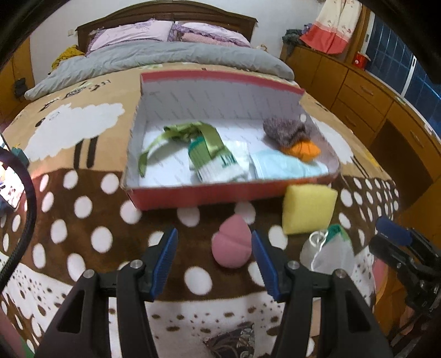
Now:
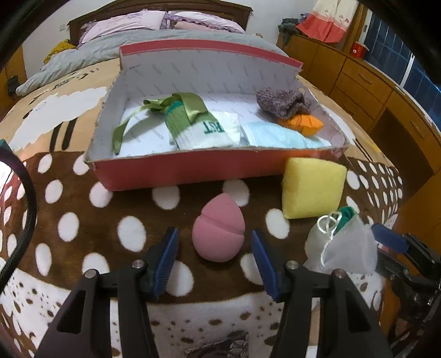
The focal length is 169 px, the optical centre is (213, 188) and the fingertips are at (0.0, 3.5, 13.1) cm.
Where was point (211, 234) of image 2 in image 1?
[226, 246]
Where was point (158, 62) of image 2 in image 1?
[175, 90]
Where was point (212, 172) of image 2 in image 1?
[226, 197]
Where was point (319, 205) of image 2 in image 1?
[312, 223]
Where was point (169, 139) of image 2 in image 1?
[189, 166]
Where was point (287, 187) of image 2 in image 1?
[286, 208]
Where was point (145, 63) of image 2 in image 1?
[164, 90]
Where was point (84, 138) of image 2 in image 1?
[108, 158]
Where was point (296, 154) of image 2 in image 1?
[295, 182]
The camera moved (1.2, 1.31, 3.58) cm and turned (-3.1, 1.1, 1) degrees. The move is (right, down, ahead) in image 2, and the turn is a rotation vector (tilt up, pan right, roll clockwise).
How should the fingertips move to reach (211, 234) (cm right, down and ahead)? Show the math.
Same point in image 1: (226, 246)
Lens distortion: too large to triangulate
Estimated depth ≈ 10.5 cm
Right of the camera = (x - centre x) × depth / focal length = (211 - 213) × 10.5 / 169 = -0.1 cm
Down from the camera = (y - centre y) × depth / focal length = (234 - 188) × 10.5 / 169 = 2.9 cm
Offset = (right, down, depth) - fingertips = (-0.1, 2.9, 10.5) - (0.0, 3.5, 13.1) = (-0.1, -0.6, -2.6) cm
Would closing now pinch that exact spot? maybe
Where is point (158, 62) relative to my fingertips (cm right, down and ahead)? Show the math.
Same point in image 1: (175, 90)
Lens distortion: too large to triangulate
Estimated depth ≈ 17.2 cm
Right of the camera ≈ -7.4 cm
Down from the camera ≈ -16.9 cm
Offset = (right, down, depth) - fingertips = (-7.4, -16.9, 17.2) - (0.0, 3.5, 13.1) = (-7.4, -20.4, 4.1) cm
Would closing now pinch that exact spot? no
